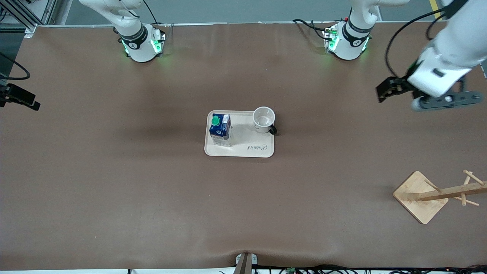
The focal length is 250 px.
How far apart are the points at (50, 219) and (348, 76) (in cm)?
146.4
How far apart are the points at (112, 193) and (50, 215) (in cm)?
25.9
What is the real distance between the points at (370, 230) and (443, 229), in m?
0.280
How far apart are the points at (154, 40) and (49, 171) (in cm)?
77.4
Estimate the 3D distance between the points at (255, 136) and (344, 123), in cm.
41.0
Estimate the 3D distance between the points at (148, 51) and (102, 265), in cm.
95.7
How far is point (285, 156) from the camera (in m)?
1.094
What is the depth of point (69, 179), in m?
1.081
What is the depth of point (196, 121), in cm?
116.6
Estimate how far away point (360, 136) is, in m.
1.122
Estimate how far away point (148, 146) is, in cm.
112.6
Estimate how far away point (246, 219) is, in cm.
100.8
